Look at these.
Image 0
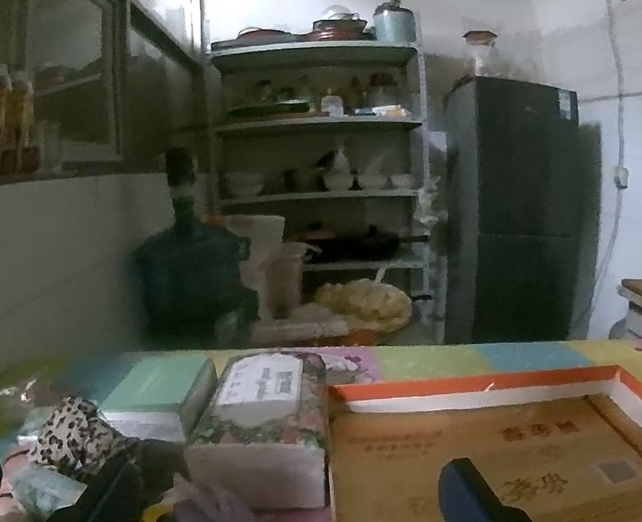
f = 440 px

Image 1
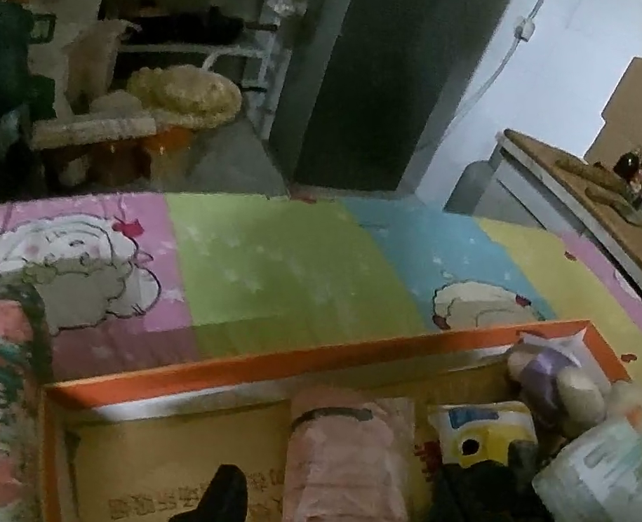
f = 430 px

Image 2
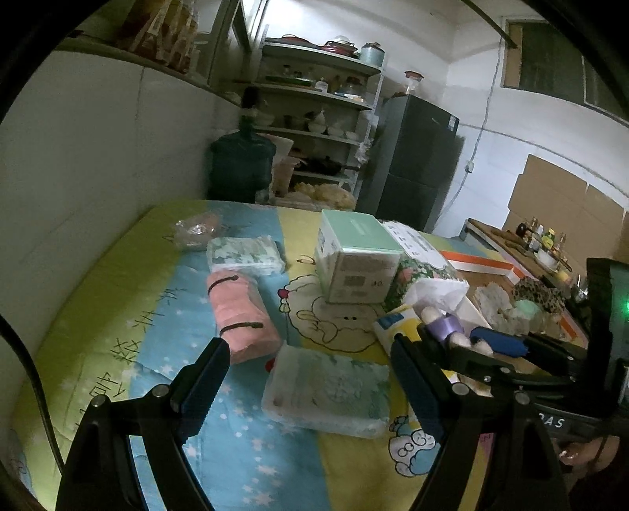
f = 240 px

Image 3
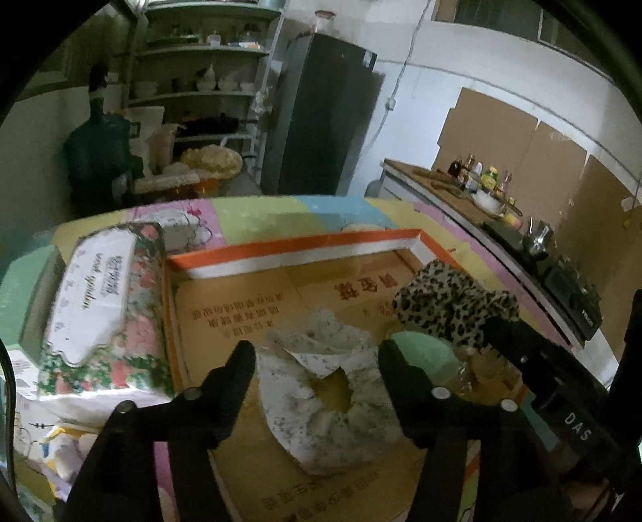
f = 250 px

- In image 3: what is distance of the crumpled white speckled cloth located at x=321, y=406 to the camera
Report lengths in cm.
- 12.7 cm.
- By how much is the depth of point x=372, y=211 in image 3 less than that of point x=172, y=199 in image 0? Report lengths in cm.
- 67.0 cm.
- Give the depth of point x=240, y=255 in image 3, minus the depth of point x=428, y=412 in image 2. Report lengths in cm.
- 12.9 cm.
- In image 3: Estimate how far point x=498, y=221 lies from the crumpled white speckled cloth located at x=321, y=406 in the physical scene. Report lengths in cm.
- 108.8 cm.
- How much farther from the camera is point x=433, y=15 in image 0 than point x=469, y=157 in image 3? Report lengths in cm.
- 107.7 cm.
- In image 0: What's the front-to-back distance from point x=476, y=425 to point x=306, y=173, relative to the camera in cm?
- 179.5 cm.
